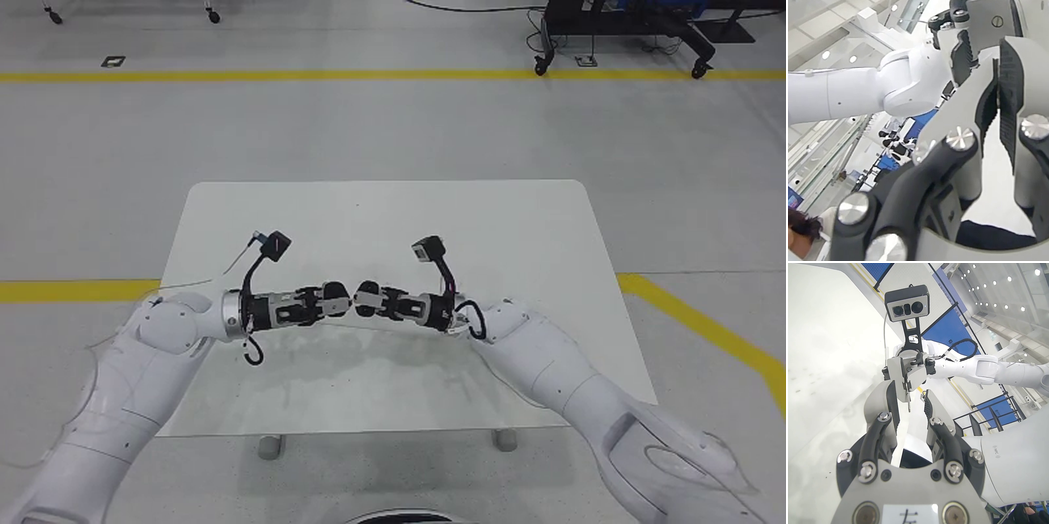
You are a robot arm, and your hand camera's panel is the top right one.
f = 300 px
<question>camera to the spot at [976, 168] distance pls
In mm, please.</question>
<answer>91 mm</answer>
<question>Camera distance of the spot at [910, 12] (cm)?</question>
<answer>579.2 cm</answer>
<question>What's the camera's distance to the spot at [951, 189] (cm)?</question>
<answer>8.8 cm</answer>
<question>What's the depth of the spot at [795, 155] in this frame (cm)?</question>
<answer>585.2 cm</answer>
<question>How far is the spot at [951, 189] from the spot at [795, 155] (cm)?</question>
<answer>615.1 cm</answer>
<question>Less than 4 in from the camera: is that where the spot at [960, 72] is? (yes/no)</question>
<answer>no</answer>
